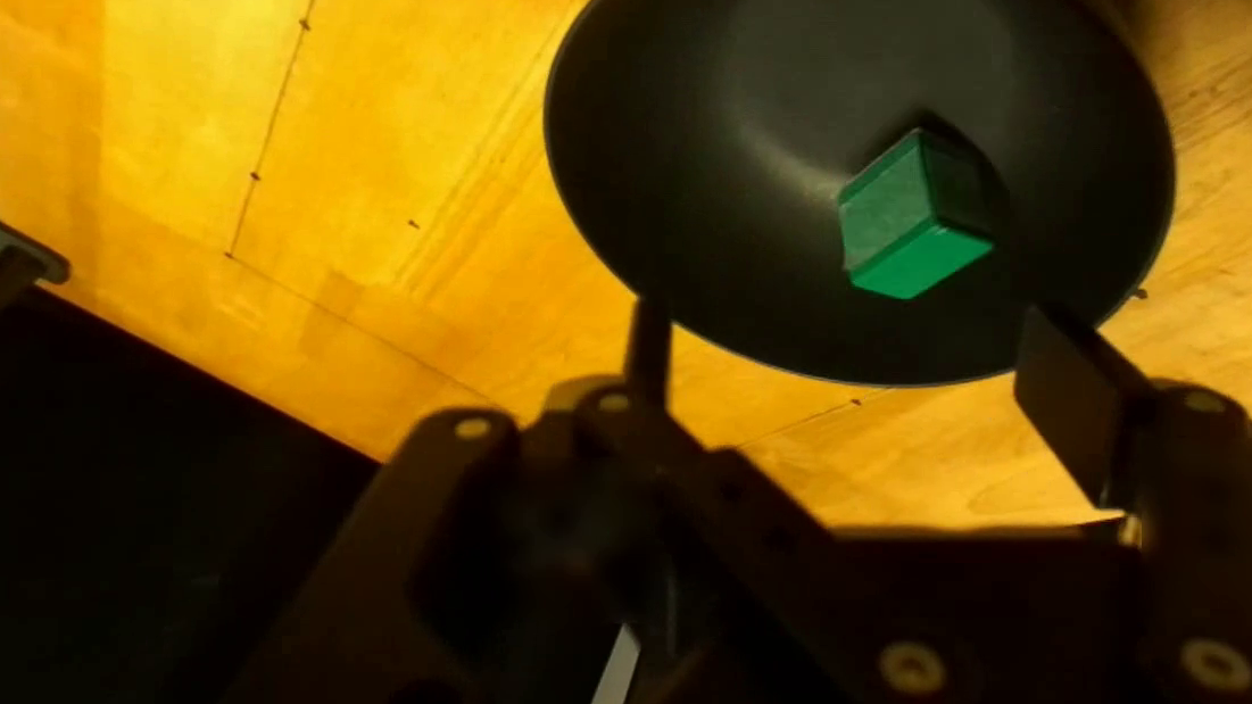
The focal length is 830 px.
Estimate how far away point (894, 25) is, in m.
0.269
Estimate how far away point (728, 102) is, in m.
0.307
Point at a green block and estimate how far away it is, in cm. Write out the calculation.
Position in the image: (910, 204)
Endpoints: (840, 221), (988, 207)
Size in pixels = sqrt((988 - 840)^2 + (221 - 207)^2) = 149 px
Real size ≈ 5.5 cm
Distance = focal length * real size / size in pixels = 830 * 5.5 / 149 = 30.6 cm
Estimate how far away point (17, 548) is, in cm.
65.9
